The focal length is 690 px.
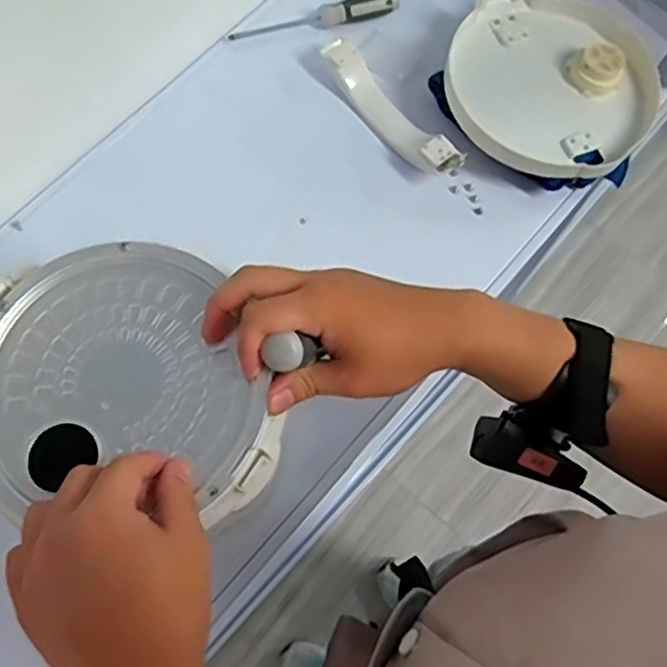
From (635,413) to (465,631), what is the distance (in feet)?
0.551

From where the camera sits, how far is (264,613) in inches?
55.89

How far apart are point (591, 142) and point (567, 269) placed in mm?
1188

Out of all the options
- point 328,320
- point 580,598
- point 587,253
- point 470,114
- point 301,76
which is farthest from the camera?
point 587,253

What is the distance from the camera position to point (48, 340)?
43.7cm

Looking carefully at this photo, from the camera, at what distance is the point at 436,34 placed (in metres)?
0.746

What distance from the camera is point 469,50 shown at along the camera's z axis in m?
0.687

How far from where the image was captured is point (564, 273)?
181.1 cm

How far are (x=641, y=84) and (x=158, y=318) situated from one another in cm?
55.0

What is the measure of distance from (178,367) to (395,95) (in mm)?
437

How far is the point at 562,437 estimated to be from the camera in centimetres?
44.1

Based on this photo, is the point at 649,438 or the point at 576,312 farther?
the point at 576,312

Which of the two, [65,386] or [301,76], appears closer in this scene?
[65,386]

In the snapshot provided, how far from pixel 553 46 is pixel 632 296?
1245 mm

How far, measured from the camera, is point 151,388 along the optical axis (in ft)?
1.399

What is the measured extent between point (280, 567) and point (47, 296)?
113.3 cm

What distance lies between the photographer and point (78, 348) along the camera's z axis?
0.433m

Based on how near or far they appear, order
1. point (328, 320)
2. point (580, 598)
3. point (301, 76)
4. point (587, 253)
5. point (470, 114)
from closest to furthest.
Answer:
point (580, 598)
point (328, 320)
point (470, 114)
point (301, 76)
point (587, 253)

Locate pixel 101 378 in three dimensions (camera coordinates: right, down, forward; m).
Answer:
(-0.146, 0.028, 0.428)

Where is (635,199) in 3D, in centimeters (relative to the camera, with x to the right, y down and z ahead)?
(77.5, -34.4, 177.5)

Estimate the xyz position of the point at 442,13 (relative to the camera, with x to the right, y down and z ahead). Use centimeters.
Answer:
(12.0, -35.3, 75.5)

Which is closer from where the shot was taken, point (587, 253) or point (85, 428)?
point (85, 428)

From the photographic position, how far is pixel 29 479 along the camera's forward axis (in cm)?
40.3
